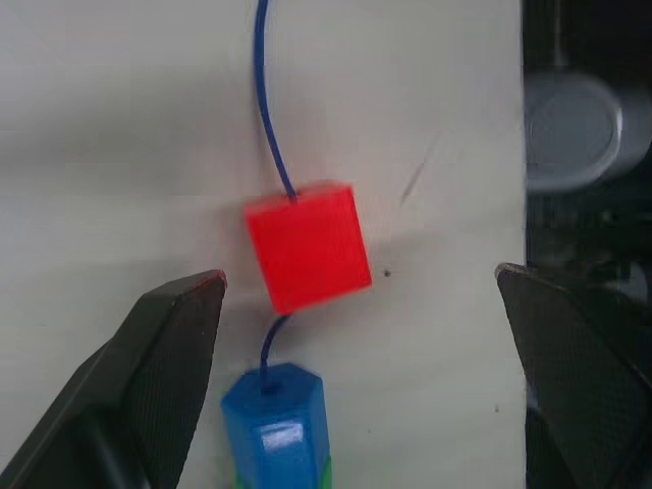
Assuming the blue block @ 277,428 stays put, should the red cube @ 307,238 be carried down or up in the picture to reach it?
down
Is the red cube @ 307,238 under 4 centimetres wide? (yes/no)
yes
